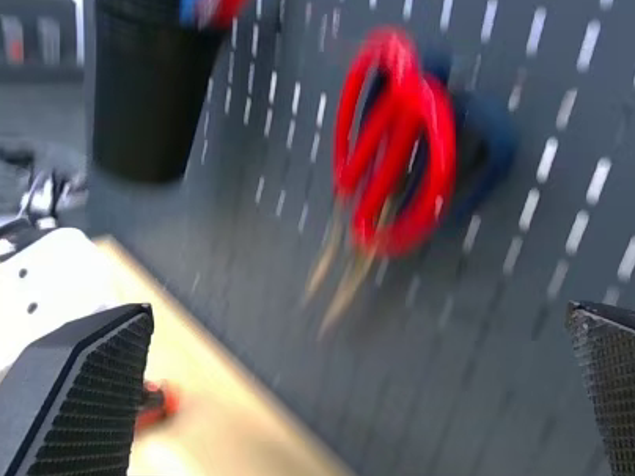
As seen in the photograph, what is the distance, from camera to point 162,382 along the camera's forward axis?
0.467m

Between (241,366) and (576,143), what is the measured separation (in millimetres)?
334

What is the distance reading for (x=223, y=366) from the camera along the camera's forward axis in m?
0.500

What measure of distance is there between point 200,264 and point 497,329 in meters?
0.299

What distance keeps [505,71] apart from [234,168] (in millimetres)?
231

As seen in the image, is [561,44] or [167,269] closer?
[561,44]

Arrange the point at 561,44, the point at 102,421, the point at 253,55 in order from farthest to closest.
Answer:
the point at 253,55
the point at 561,44
the point at 102,421

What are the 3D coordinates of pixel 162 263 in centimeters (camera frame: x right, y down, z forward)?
(-15.0, 2.5, 59.5)

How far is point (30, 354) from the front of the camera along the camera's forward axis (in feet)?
0.251

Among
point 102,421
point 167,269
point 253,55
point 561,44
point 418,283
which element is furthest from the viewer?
point 167,269

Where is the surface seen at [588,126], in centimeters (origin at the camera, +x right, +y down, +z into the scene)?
(10.7, -4.4, 24.9)

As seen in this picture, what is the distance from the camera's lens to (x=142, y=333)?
0.320ft

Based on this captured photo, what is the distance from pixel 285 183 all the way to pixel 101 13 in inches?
5.82

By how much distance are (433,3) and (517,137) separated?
7.5 cm

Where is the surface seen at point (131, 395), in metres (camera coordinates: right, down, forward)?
(-0.028, 0.024, 0.091)

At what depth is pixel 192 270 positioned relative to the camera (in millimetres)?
551

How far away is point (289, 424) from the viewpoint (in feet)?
1.487

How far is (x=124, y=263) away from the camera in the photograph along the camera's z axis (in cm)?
62.0

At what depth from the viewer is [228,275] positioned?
50.1 cm

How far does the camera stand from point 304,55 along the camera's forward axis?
1.201 ft

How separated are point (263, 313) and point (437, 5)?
26.4 centimetres

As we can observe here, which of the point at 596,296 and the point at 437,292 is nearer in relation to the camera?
the point at 596,296
